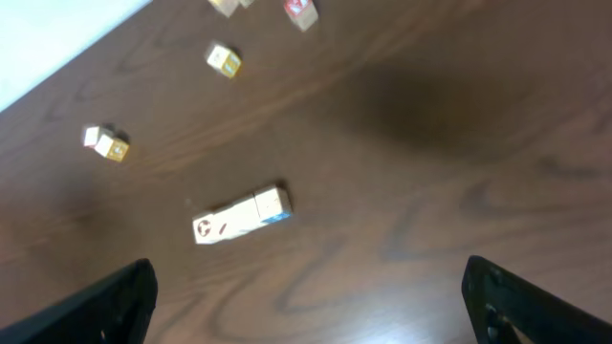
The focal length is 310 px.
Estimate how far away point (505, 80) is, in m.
0.318
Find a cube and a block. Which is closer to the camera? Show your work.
Cube: at (111, 147), depth: about 47.2 cm
Block: at (224, 61), depth: about 42.2 cm
Comparison: 42.2 < 47.2
Answer: block
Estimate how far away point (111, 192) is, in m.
0.495
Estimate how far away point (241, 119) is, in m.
0.430
